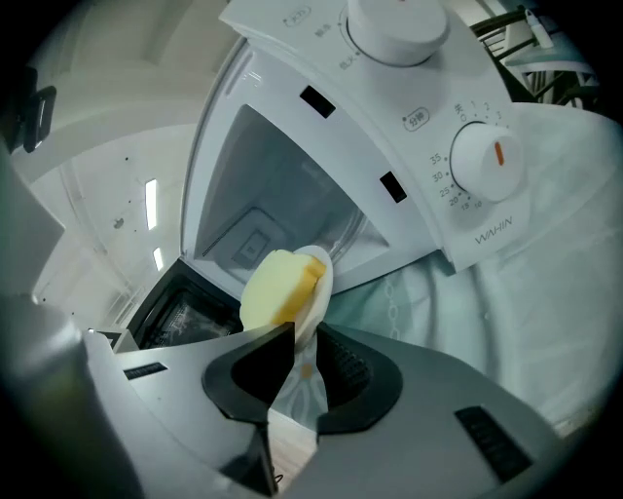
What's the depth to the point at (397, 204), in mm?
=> 103 mm
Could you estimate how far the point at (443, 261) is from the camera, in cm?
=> 12.2 cm
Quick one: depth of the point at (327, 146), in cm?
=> 8.9 cm
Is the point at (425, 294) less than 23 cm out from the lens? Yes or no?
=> yes
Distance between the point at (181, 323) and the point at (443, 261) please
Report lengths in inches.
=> 15.9 in
